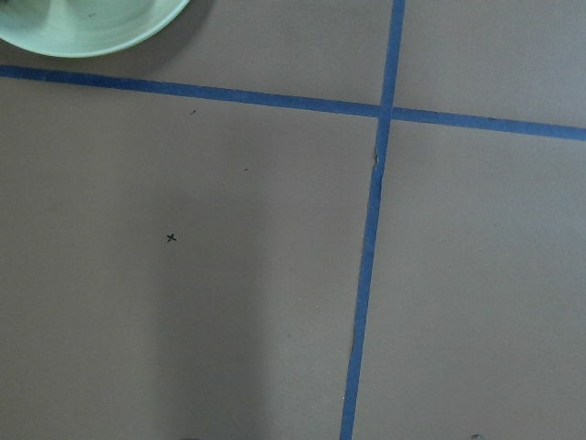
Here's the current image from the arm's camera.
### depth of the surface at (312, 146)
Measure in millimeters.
The surface at (312, 146) sits about 351 mm away.

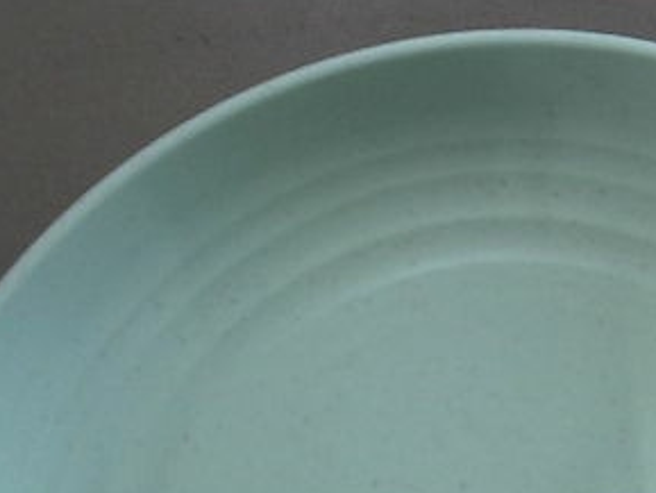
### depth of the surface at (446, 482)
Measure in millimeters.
The surface at (446, 482) sits about 202 mm away.

